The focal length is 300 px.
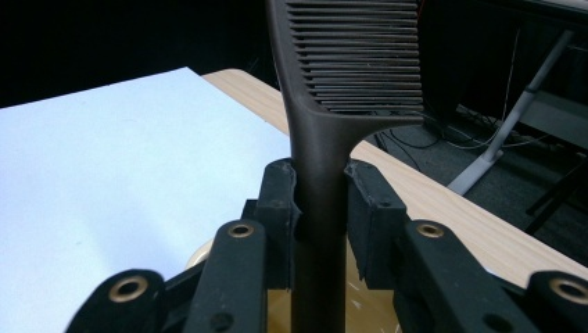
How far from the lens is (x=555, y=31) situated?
3.851 feet

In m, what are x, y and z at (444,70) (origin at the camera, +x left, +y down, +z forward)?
(-0.715, -0.454, 1.420)

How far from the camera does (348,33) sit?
0.095 m

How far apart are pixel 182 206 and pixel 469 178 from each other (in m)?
1.374

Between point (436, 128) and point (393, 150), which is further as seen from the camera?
point (436, 128)

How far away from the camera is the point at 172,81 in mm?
445

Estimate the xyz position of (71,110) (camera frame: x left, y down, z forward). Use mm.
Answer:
(271, -68, 364)

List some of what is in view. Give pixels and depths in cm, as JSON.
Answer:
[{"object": "black comb", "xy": [326, 158], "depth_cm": 9.3}]

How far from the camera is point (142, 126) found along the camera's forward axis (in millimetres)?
353

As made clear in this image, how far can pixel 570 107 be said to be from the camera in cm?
114.0

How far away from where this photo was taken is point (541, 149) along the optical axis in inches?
62.09

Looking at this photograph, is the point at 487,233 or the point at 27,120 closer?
the point at 487,233

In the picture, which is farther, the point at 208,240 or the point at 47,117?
the point at 47,117

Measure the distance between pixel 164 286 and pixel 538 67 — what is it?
157.1 centimetres

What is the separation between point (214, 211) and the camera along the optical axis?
0.873 ft

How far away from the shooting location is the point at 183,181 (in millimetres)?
292

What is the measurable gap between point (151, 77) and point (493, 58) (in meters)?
1.577

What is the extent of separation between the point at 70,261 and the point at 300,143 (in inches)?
8.69
